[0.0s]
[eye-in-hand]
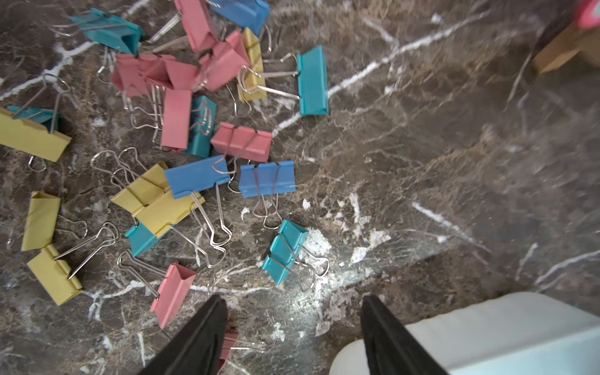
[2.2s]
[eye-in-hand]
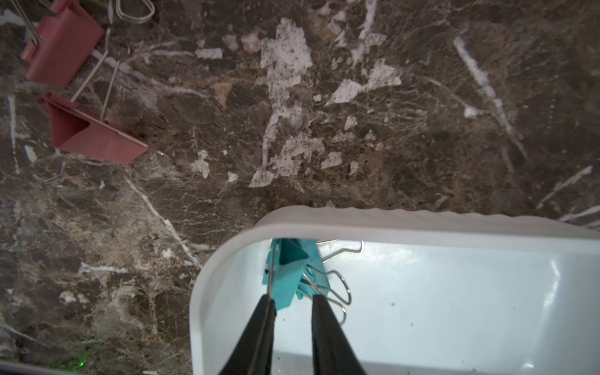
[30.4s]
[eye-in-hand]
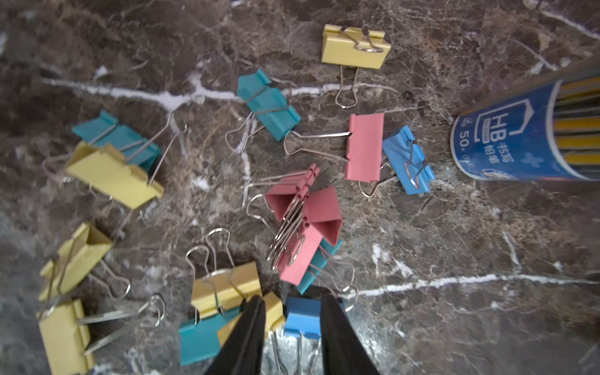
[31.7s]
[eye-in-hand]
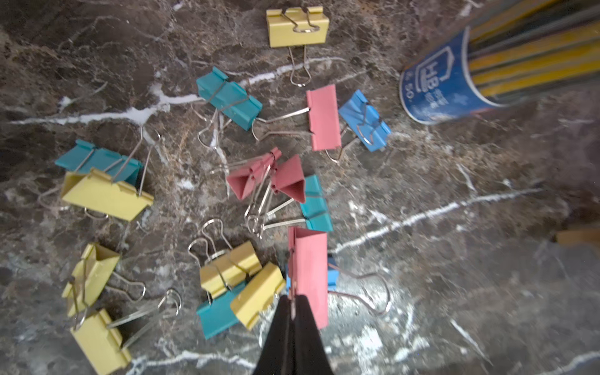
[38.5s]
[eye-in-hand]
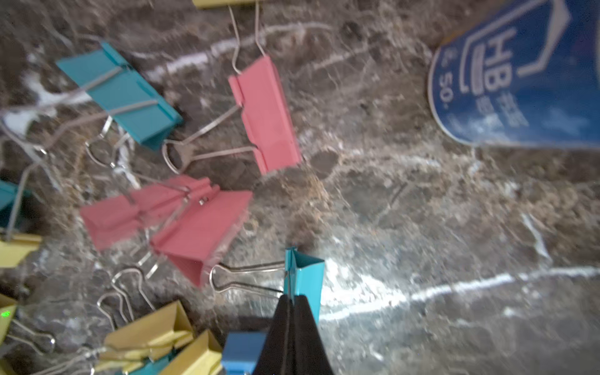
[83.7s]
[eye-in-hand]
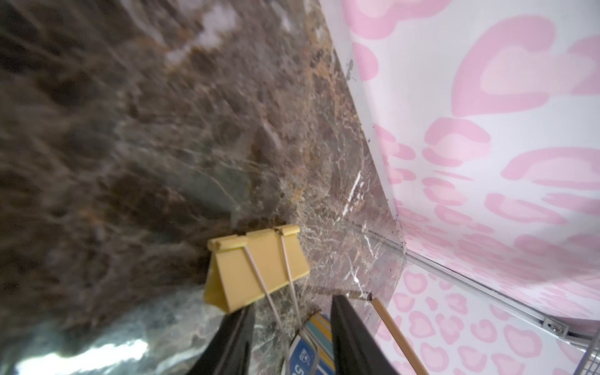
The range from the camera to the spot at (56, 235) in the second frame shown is one hundred seventy-four millimetres.
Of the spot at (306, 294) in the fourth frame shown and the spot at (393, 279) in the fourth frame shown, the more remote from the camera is the spot at (393, 279) in the fourth frame shown.
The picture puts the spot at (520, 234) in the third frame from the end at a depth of two hundred forty-two millimetres.
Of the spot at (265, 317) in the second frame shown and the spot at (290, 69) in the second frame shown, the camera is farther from the spot at (290, 69) in the second frame shown.
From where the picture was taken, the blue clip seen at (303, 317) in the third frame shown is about one hundred sixty-seven millimetres away.
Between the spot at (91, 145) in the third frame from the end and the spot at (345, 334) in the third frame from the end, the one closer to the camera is the spot at (91, 145) in the third frame from the end.
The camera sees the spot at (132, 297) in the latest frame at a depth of seventy-one millimetres.
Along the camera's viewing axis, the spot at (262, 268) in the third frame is one hundred eighty-three millimetres out.
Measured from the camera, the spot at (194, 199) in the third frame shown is one hundred seventy-seven millimetres away.
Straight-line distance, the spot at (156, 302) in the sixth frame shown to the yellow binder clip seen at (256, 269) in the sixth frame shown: thirty-eight millimetres.
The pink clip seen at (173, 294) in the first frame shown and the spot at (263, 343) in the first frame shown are one hundred one millimetres apart.
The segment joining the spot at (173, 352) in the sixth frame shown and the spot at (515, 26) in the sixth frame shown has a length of two hundred twelve millimetres.
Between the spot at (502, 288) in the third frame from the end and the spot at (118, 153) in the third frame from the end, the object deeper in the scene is the spot at (502, 288) in the third frame from the end.
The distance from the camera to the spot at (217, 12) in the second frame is one hundred thirty-two millimetres.
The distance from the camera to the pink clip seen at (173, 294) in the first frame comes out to one hundred ninety-eight millimetres.
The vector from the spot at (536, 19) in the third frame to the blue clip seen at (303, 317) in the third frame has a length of three hundred twenty-two millimetres.
